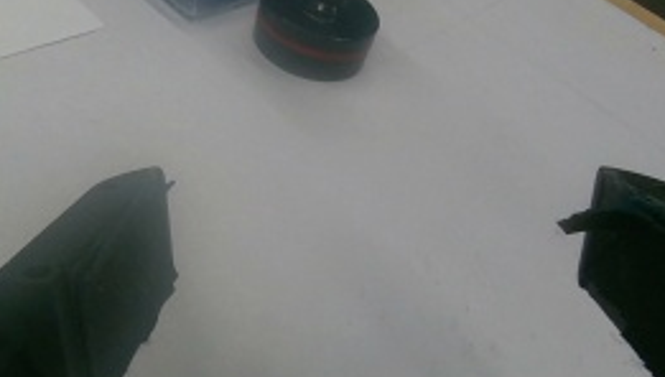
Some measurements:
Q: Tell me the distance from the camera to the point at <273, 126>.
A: 8 inches.
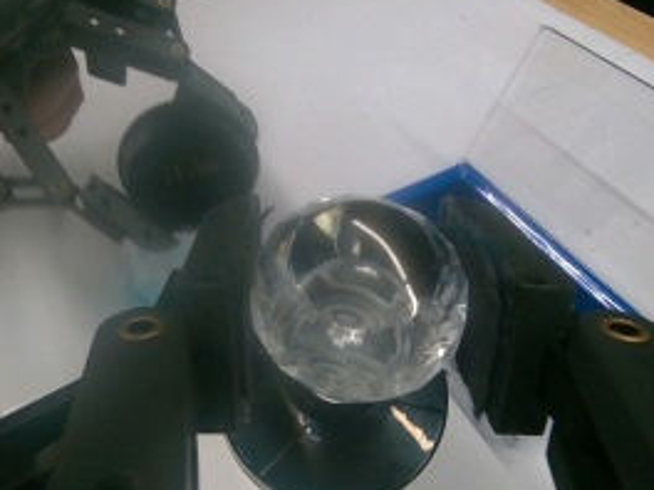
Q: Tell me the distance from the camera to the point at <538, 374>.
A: 3 inches.
